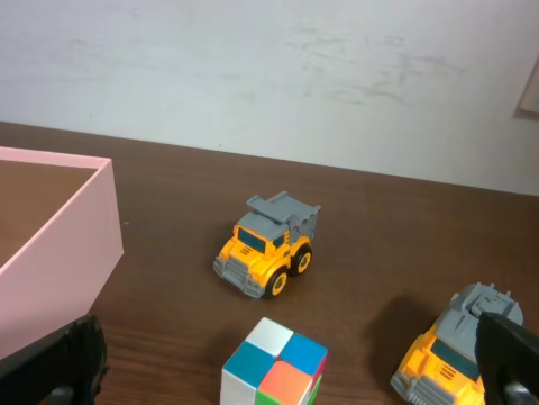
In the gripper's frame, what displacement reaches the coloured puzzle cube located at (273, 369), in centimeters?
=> 0.5 centimetres to the left, 11.2 centimetres down, 8.5 centimetres forward
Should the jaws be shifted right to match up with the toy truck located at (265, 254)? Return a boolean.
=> false
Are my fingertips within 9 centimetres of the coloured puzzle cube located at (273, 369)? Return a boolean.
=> false
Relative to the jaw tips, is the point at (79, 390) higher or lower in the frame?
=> lower
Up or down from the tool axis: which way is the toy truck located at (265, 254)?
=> down
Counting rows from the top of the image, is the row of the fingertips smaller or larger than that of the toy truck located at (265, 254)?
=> larger
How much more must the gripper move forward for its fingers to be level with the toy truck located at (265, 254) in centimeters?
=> 19.8 centimetres
